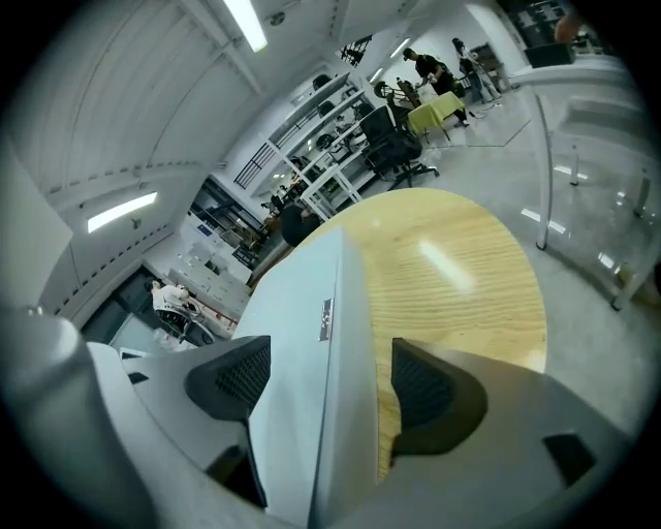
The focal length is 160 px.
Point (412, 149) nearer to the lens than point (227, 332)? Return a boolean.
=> True
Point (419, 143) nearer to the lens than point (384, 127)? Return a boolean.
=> True
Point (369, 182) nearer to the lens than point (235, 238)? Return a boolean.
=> True
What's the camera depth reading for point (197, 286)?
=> ~2.78 metres.
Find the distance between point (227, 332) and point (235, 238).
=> ~3.72 metres.
